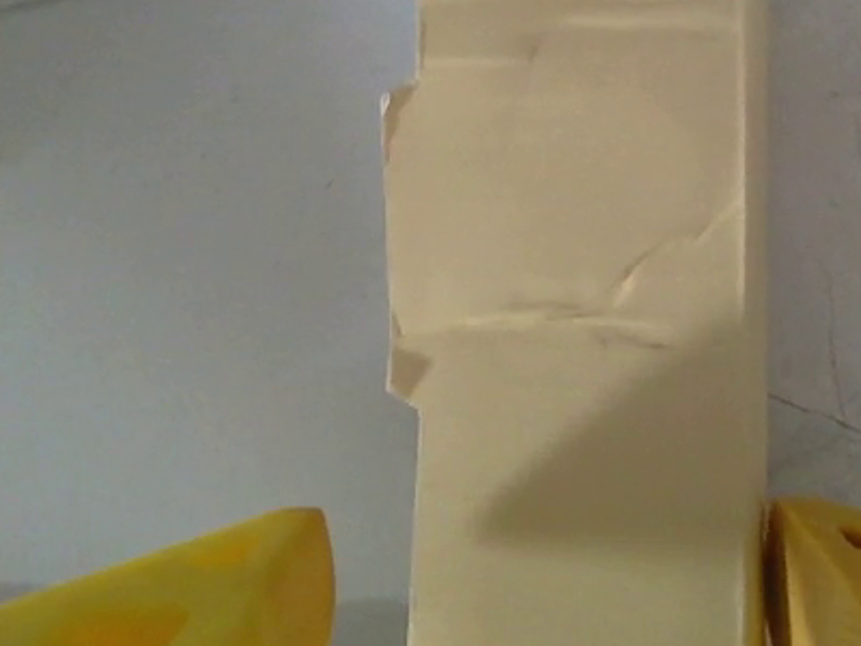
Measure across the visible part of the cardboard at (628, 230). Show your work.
True size ≈ 4.2 cm
Edge pixels: (388, 230), (763, 230)
Apparent size = 763 - 388 = 375 px
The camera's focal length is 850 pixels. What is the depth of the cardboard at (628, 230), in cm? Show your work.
Distance = focal length × true size / apparent size = 850 × 4.2 / 375 = 9.5 cm
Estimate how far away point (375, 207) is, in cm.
16.2
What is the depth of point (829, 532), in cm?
8.0
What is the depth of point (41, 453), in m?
0.174
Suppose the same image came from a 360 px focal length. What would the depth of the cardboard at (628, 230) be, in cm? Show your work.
Distance = focal length × true size / apparent size = 360 × 4.2 / 375 = 4.0 cm
